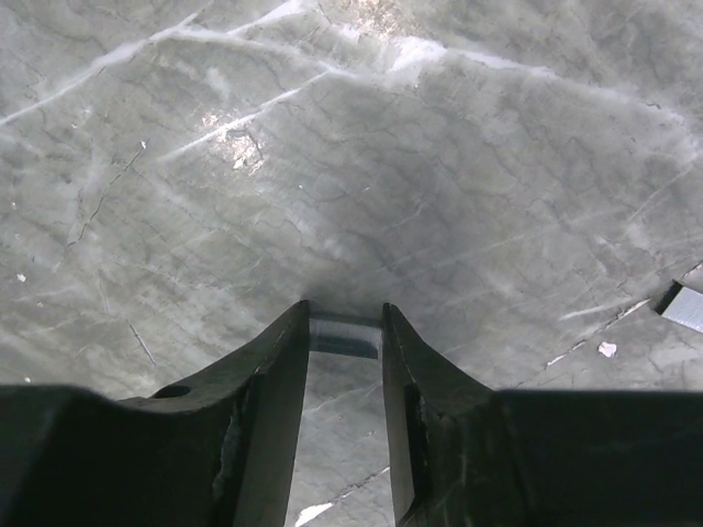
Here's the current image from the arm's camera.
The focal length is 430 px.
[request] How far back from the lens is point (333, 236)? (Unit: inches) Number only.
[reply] 5.6
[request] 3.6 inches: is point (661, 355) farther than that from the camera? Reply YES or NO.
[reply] YES
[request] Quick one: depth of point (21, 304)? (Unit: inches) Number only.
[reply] 6.0
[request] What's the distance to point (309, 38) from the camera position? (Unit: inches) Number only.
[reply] 4.7
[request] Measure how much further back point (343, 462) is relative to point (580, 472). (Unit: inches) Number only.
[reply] 5.8
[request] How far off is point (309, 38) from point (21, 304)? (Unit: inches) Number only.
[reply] 5.3
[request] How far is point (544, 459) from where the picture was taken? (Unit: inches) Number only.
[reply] 1.2
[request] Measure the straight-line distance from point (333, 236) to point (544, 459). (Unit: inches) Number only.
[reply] 4.5
